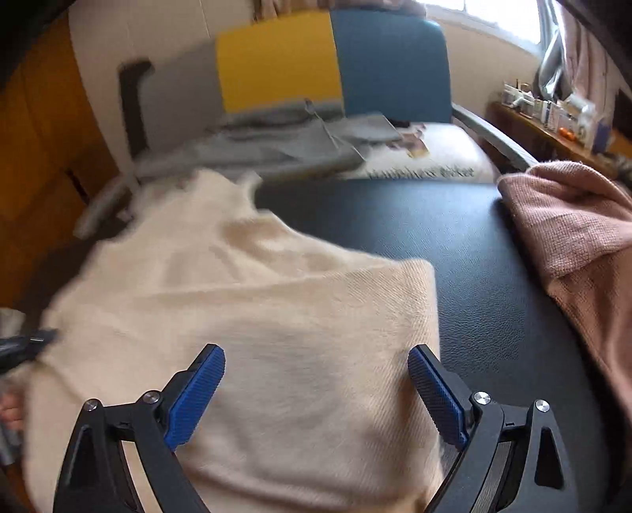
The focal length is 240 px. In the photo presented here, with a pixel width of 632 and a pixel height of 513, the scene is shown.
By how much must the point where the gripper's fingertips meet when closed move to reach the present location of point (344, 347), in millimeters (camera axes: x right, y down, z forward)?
(16, 5, 9)

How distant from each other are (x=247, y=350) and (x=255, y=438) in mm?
56

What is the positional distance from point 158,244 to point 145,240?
0.036 meters

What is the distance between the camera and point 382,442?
0.323 ft

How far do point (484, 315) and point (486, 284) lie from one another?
0.032 metres

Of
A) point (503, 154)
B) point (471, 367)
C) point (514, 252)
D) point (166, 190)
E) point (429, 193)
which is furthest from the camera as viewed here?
point (166, 190)

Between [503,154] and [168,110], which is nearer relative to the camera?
[503,154]

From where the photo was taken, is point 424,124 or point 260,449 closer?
point 260,449

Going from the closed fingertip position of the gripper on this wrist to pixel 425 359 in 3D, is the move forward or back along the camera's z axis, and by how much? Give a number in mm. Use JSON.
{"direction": "back", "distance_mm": 30}

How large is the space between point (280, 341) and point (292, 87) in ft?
2.448

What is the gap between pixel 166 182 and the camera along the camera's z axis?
0.579 metres

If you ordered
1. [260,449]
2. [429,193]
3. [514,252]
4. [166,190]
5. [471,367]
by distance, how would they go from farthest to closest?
[166,190] > [429,193] > [514,252] > [471,367] > [260,449]

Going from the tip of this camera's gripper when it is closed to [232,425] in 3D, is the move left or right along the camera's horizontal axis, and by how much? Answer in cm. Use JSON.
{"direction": "left", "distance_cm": 4.8}

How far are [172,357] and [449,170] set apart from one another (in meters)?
0.620

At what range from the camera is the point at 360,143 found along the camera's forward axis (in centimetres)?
48.8

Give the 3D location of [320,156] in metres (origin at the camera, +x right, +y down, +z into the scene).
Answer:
(0.013, -0.266, 0.491)

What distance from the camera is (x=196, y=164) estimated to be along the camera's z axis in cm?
55.1

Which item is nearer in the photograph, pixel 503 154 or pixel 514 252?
pixel 514 252

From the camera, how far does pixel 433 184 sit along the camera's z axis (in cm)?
26.6

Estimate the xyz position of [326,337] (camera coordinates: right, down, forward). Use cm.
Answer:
(0.7, 3.7, 14.4)

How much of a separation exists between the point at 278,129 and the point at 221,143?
0.161 metres

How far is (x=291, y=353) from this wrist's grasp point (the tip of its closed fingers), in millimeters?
21

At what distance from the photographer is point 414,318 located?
0.465ft

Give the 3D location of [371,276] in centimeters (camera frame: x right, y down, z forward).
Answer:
(3.9, 0.0, 16.5)

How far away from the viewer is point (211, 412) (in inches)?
4.65

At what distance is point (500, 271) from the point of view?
0.178m

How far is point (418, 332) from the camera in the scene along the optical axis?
136 mm
